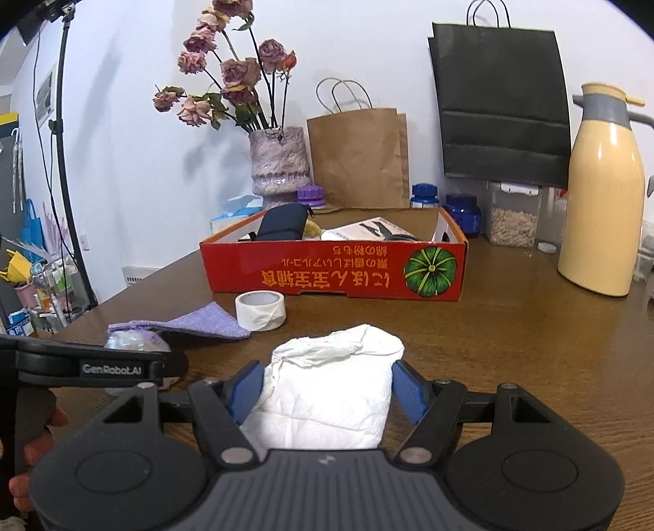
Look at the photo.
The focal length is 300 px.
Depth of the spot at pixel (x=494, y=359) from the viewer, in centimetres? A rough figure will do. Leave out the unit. 23
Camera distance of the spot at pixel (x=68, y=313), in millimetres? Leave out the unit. 1261
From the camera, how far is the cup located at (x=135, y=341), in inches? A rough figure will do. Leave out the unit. 8
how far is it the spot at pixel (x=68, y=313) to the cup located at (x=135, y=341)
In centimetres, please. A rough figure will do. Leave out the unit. 171
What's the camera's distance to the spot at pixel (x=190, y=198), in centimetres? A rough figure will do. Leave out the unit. 85
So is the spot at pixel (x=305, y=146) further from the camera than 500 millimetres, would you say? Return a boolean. True
